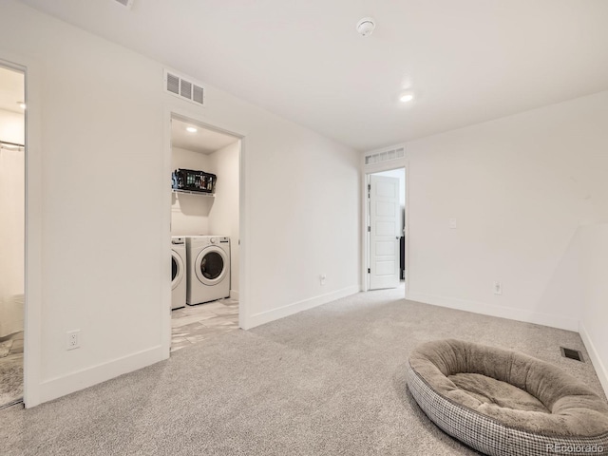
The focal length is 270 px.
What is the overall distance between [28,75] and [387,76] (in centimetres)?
252

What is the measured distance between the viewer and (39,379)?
1609 mm

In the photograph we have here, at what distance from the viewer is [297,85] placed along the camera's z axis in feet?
8.17

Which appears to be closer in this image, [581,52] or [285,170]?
[581,52]

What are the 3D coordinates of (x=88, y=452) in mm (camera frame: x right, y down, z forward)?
(-997, 1041, 1234)

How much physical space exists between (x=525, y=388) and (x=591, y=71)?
2624mm

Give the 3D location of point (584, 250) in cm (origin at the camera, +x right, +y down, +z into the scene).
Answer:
(268, 21, 254)

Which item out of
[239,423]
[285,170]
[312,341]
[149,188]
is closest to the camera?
[239,423]

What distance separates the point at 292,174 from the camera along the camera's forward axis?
10.9 feet

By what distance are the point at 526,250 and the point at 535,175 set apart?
2.76 ft

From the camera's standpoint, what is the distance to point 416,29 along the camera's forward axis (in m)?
1.79

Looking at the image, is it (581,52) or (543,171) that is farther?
(543,171)

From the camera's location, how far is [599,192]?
2.62 m

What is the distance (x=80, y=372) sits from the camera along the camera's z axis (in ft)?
5.76

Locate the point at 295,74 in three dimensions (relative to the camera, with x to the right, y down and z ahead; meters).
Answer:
(-0.07, -1.34, 2.32)

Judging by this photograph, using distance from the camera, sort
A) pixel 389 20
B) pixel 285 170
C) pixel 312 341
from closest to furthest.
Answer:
pixel 389 20, pixel 312 341, pixel 285 170

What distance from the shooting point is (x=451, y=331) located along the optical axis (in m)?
2.74

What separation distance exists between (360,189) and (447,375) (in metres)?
3.23

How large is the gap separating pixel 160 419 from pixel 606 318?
9.24 feet

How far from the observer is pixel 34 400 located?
5.19 ft

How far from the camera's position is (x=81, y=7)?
1607 millimetres

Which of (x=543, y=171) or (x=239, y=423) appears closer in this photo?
(x=239, y=423)

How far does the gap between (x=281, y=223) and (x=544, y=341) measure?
2.82 m
